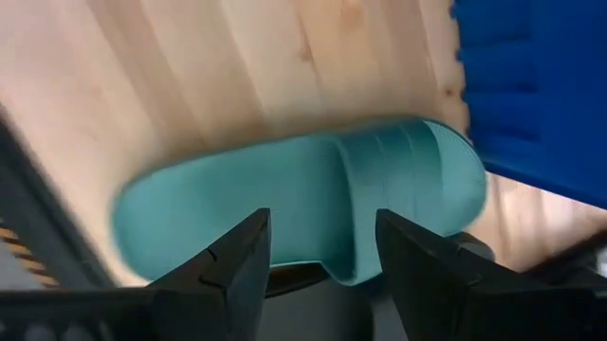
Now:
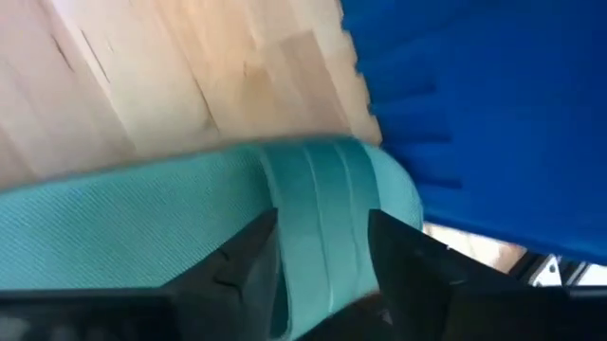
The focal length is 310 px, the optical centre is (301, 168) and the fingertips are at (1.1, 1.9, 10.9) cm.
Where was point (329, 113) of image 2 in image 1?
[417, 61]
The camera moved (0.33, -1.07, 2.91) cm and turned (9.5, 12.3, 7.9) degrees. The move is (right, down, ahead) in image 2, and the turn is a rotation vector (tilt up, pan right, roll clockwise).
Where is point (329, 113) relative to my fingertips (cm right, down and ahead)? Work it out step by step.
Same point in image 1: (417, 61)
Lens distortion: small
With the camera's turn undone = (417, 61) rotated by (-9.5, -12.3, -7.9) degrees = (332, 111)
Disparity in x = 332 − 329 = 3 px, too small to triangulate
Depth ≈ 20.3 cm
Right of the camera = (x − centre x) × depth ÷ focal length = (329 − 301) × 20.3 ÷ 310 = 1.8 cm
Down from the camera = (y − centre y) × depth ÷ focal length = (113 − 168) × 20.3 ÷ 310 = -3.6 cm
From the fingertips = (right, down, depth) − fingertips = (1.8, -3.6, 20.3) − (1.1, 1.9, 10.9) = (0.7, -5.5, 9.4) cm
Would closing now pinch that exact spot? no
